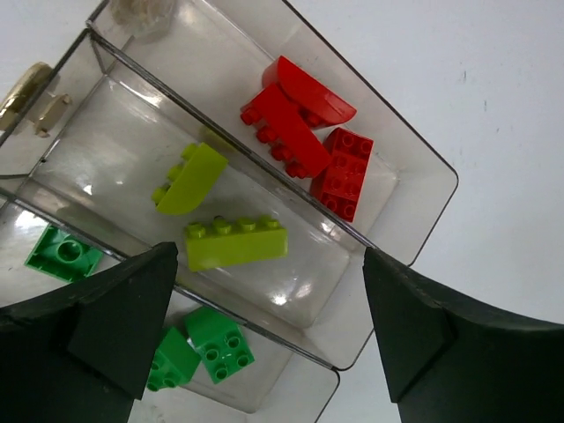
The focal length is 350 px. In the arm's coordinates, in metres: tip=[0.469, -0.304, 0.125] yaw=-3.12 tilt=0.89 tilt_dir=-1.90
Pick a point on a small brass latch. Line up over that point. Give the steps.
Small brass latch: pixel (31, 88)
Where the gripper would land: (231, 235)
Error right in the picture ≈ -0.096 m
Error up in the picture ≈ 0.072 m
Picture right, in the arm's axes = (cos(yaw), sin(yaw)) = (cos(-3.12), sin(-3.12)) = (-1.000, -0.022)
Picture up, in the arm's axes = (-sin(yaw), cos(yaw)) = (0.022, -1.000)
Move = error right × picture right + error up × picture up = -0.096 × (-1.000, -0.022) + 0.072 × (0.022, -1.000) = (0.098, -0.070) m
New position = tip + move = (0.469, -0.304) + (0.098, -0.070) = (0.567, -0.374) m
Distance to move = √(0.098² + (-0.070)²) = 0.120 m
Already lined up (within 0.02 m)? 0.120 ≥ 0.02, so no
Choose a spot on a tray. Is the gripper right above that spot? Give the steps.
Tray: pixel (398, 220)
Where the gripper would land: (231, 235)
Error right in the picture ≈ 0.134 m
Error up in the picture ≈ 0.005 m
Picture right, in the arm's axes = (cos(yaw), sin(yaw)) = (cos(-3.12), sin(-3.12)) = (-1.000, -0.022)
Picture up, in the arm's axes = (-sin(yaw), cos(yaw)) = (0.022, -1.000)
Move = error right × picture right + error up × picture up = 0.134 × (-1.000, -0.022) + 0.005 × (0.022, -1.000) = (-0.134, -0.008) m
New position = tip + move = (0.469, -0.304) + (-0.134, -0.008) = (0.335, -0.312) m
Distance to move = √((-0.134)² + (-0.008)²) = 0.134 m
Lined up (within 0.02 m)? 0.134 ≥ 0.02, so no
